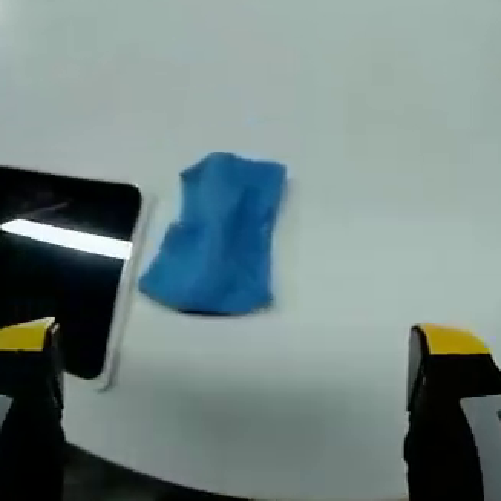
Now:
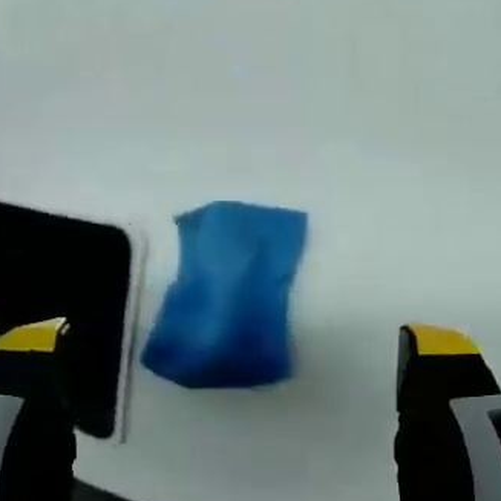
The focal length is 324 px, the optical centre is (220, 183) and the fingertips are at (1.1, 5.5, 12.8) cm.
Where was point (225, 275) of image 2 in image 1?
[219, 211]
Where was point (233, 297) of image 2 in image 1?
[224, 231]
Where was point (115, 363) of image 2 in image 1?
[112, 300]
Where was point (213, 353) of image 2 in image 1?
[204, 280]
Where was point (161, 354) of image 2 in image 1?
[158, 281]
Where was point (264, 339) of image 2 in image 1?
[249, 269]
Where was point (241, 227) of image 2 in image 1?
[233, 174]
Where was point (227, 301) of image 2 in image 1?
[219, 235]
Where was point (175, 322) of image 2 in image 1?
[172, 255]
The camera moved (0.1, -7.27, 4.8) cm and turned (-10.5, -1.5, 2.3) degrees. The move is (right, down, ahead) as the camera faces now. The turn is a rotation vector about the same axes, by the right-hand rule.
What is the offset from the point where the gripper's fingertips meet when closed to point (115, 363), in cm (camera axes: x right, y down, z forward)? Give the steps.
Match in image 1: (112, 300)
Lens distortion: too large to triangulate
Depth by eye ~ 18.0 cm
Right of the camera ~ -6.9 cm
Down from the camera ~ 11.8 cm
Offset = (right, down, depth) - fingertips = (-6.9, 11.8, 18.0) - (1.1, 5.5, 12.8) = (-8.0, 6.3, 5.2) cm
Between the fingers? no
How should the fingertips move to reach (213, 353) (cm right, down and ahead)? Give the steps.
Match in image 1: (204, 280)
Lens distortion: too large to triangulate
Depth by eye ~ 15.2 cm
Right of the camera ~ -0.4 cm
Down from the camera ~ 8.8 cm
Offset = (right, down, depth) - fingertips = (-0.4, 8.8, 15.2) - (1.1, 5.5, 12.8) = (-1.5, 3.3, 2.4) cm
Between the fingers? no
